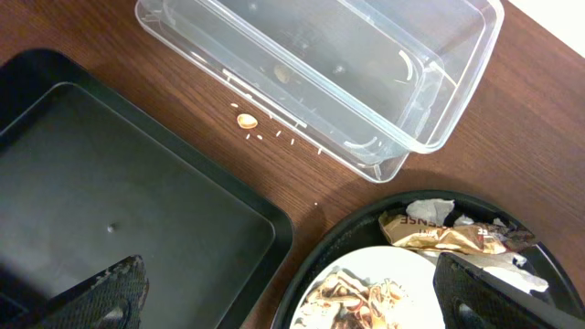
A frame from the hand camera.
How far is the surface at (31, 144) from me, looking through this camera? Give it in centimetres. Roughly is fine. 26 centimetres.
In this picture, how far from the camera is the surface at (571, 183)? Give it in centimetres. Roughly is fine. 39 centimetres.
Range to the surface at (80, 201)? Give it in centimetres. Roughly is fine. 26 centimetres.
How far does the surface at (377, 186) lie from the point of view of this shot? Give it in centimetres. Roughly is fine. 33 centimetres.
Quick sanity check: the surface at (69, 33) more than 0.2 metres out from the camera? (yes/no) Yes.
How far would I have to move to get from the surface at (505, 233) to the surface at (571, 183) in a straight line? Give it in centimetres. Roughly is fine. 18 centimetres.
